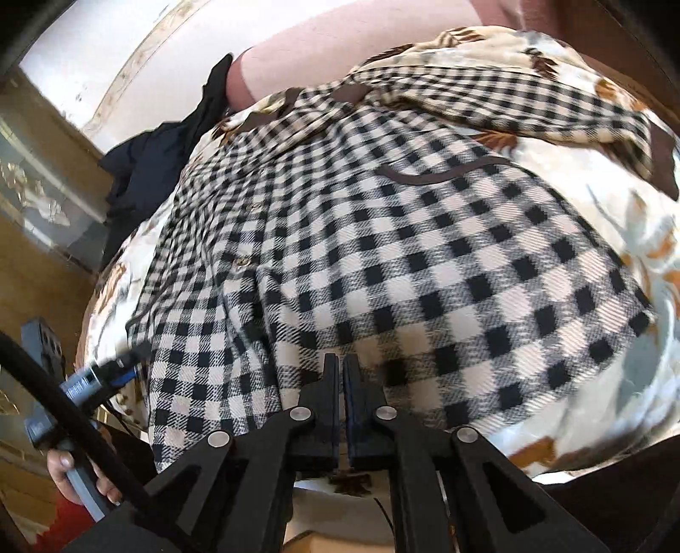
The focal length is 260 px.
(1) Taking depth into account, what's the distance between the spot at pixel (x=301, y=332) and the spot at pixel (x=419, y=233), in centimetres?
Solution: ~9.3 centimetres
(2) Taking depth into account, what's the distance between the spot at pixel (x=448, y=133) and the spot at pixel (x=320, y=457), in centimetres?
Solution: ~25.2 centimetres
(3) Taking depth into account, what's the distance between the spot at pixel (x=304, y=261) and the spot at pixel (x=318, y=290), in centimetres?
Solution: ~3.2 centimetres
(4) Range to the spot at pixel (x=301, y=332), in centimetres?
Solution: ~14.6 centimetres
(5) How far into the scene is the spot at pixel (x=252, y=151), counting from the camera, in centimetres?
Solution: ~36.0 centimetres
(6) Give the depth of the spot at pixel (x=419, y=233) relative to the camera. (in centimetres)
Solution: ~15.4 centimetres
